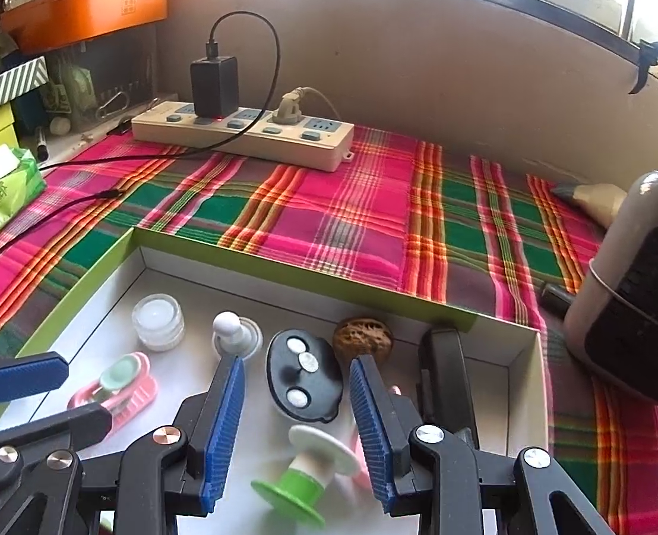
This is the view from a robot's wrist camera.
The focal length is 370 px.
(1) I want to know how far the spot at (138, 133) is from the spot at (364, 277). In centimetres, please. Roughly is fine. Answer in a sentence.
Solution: The straight-line distance between the spot at (138, 133) and the spot at (364, 277) is 32 cm.
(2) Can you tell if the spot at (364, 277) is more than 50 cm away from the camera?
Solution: No
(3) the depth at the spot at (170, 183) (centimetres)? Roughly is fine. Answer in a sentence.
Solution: The distance between the lens and the spot at (170, 183) is 30 cm.
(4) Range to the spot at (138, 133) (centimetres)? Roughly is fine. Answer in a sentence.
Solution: From the viewpoint of this photo, the spot at (138, 133) is 37 cm away.
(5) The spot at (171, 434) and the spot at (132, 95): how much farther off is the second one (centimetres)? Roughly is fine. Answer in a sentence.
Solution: The depth gap between the spot at (171, 434) and the farther spot at (132, 95) is 38 cm.
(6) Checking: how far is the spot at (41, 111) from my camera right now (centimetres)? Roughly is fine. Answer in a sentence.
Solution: The spot at (41, 111) appears at a camera distance of 40 cm.
